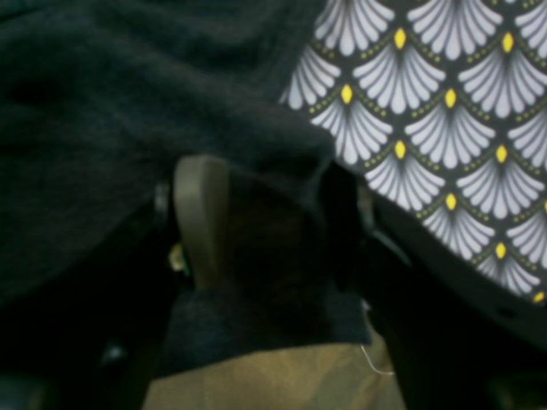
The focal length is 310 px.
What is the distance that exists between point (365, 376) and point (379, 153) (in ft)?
3.440

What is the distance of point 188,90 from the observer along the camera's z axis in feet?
0.331

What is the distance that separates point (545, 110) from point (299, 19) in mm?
99

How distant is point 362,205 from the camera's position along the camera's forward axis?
0.084m

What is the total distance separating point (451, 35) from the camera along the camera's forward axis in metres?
0.113

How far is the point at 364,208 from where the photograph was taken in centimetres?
8.3

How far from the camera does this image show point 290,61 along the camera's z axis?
114 millimetres

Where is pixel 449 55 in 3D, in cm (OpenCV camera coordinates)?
(6.5, -5.5, 11.4)

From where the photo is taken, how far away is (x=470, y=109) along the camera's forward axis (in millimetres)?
118

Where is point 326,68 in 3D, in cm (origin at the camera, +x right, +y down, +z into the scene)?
(2.0, -5.1, 11.6)

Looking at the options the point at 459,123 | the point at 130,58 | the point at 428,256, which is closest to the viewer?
the point at 428,256

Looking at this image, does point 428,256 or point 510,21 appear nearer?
point 428,256

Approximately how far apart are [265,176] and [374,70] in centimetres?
5.7

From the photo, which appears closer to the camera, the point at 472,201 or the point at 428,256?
the point at 428,256

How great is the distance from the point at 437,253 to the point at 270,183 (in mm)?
58

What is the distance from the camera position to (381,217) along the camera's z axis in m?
0.082

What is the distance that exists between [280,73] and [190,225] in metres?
0.065

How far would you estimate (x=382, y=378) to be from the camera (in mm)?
976

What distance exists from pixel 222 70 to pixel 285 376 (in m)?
1.041

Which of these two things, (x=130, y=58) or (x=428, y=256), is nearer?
(x=428, y=256)

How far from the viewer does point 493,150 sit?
0.120m

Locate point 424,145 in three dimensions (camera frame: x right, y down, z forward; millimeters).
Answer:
(58, -23, 121)

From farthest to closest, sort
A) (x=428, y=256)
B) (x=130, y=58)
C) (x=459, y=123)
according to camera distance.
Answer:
(x=459, y=123), (x=130, y=58), (x=428, y=256)
